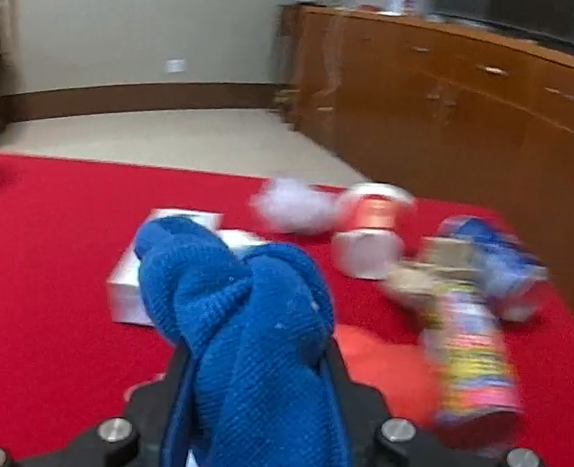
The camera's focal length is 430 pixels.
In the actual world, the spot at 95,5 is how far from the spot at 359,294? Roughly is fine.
Around 254 centimeters
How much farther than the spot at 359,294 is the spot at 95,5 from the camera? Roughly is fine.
Around 172 centimeters
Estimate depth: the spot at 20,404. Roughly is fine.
Around 22 centimeters
